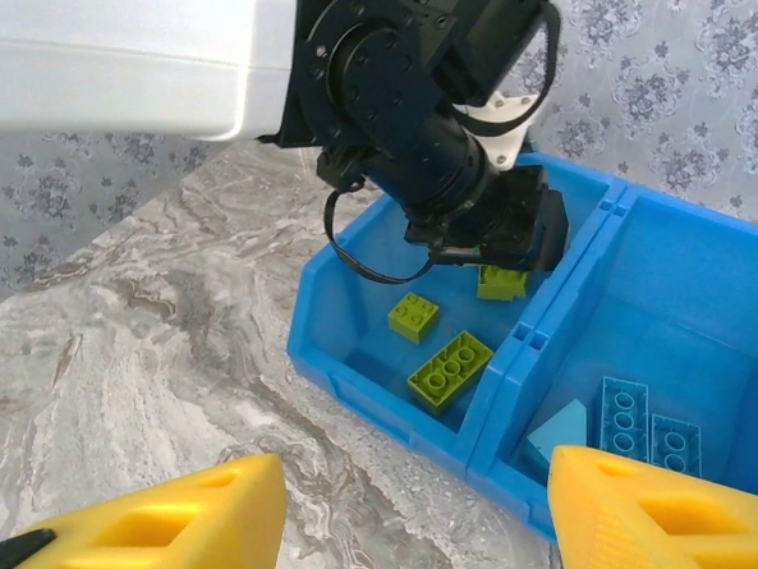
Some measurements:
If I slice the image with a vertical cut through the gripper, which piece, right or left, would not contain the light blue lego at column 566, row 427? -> Left.
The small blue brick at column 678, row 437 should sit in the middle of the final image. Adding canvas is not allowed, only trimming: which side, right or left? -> Left.
